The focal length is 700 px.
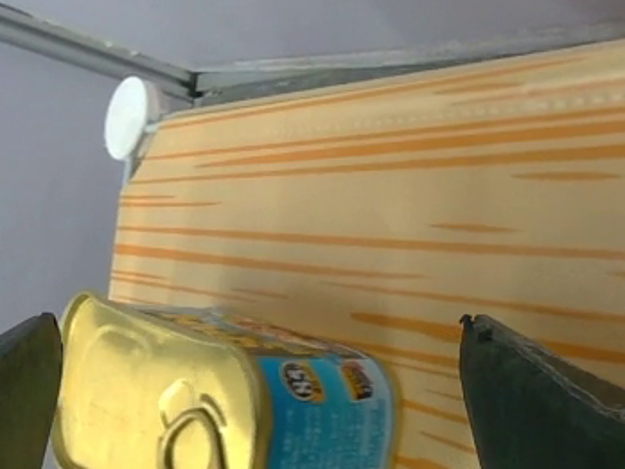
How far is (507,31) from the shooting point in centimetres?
51.3

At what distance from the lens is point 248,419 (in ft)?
0.49

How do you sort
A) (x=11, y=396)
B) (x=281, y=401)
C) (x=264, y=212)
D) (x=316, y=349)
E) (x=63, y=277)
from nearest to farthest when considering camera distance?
(x=11, y=396), (x=281, y=401), (x=316, y=349), (x=264, y=212), (x=63, y=277)

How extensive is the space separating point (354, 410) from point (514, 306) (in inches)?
1.73

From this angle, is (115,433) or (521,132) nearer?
(521,132)

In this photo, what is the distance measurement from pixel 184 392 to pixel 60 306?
677mm

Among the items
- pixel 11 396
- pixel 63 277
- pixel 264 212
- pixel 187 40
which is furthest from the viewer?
pixel 63 277

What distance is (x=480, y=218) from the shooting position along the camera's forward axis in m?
0.17

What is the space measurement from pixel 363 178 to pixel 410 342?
4.6cm

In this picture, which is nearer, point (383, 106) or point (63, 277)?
point (383, 106)

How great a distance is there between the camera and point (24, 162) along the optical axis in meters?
0.75

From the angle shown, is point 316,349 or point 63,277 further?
point 63,277

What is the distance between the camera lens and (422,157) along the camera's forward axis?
17.8 cm

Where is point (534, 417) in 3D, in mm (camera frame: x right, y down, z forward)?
(34, 28, 110)

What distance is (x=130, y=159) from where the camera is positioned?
289 mm

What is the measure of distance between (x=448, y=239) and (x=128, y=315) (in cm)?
8.6

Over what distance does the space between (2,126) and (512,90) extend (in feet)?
2.25

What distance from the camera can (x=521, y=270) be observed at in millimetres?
156

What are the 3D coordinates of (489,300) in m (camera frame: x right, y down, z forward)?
(0.040, 0.015, 0.161)

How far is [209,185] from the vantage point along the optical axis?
24.6 cm

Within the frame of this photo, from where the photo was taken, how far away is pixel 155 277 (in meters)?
0.27

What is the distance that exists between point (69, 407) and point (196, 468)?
67mm

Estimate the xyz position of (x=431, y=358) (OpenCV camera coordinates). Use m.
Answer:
(0.029, 0.030, 0.171)
